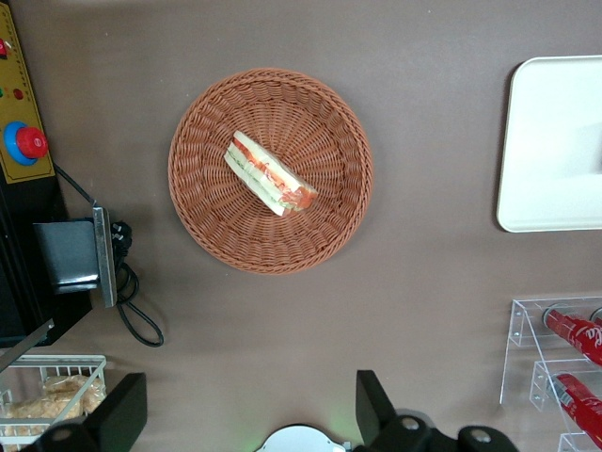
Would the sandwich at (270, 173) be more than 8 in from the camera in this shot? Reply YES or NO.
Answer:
YES.
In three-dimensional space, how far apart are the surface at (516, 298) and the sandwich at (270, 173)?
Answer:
19.5 in.
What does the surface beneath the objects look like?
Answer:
The surface is a plain, smooth, greyish-brown expanse.
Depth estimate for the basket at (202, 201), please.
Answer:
22.2 in.
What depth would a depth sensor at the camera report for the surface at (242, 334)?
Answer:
25.7 in.
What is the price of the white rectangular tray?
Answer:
The price of the tray cannot be determined from the photo.
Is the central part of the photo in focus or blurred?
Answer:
The central part of the photo is reasonably sharp and in focus.
